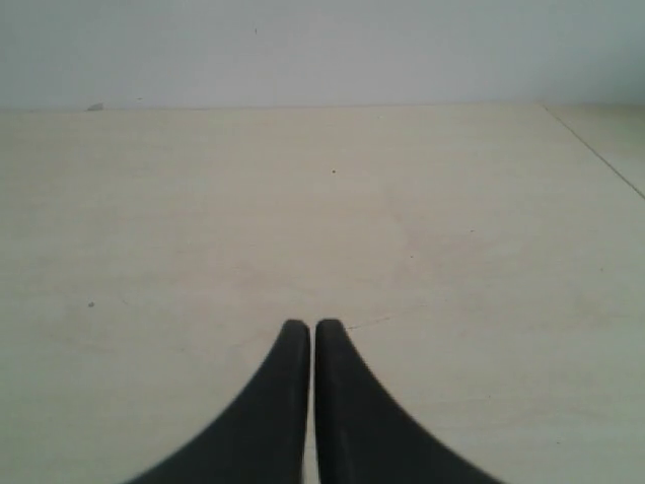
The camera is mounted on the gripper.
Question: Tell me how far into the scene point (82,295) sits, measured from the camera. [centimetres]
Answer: around 30.0 cm

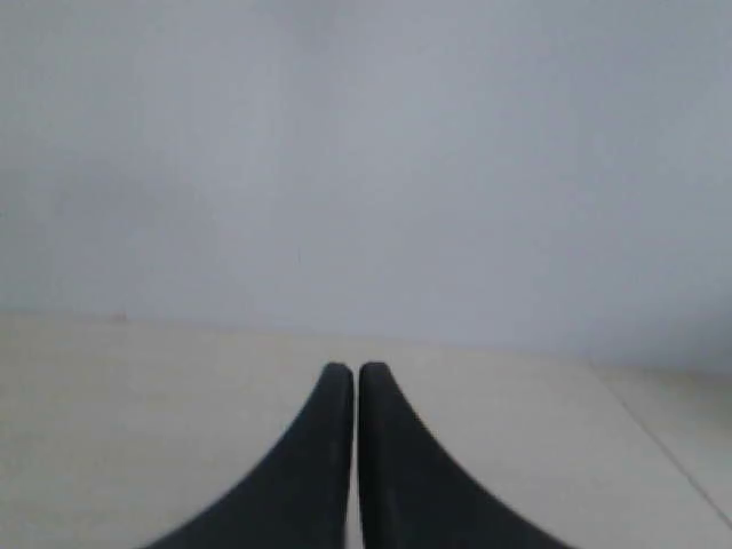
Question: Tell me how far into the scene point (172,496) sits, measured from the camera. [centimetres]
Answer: around 34.9 cm

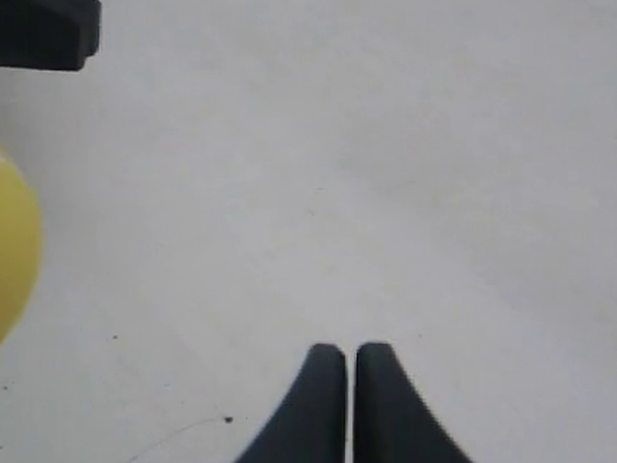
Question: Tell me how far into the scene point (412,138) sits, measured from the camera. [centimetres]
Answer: around 47.4 cm

